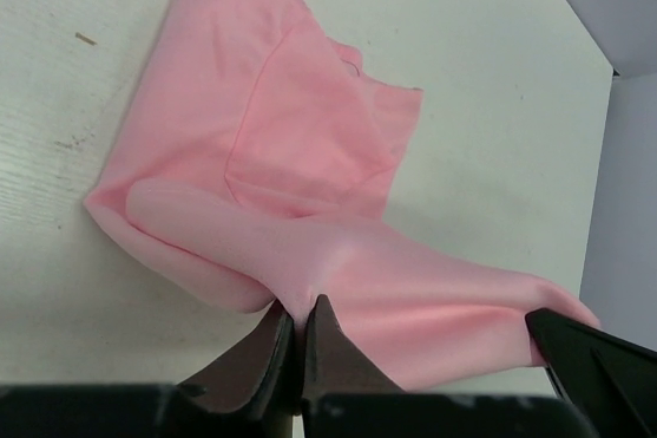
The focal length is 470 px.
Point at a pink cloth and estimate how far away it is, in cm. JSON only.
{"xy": [248, 175], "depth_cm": 31.4}
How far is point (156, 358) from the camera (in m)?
0.286
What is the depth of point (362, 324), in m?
0.193
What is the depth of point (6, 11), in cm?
22.8
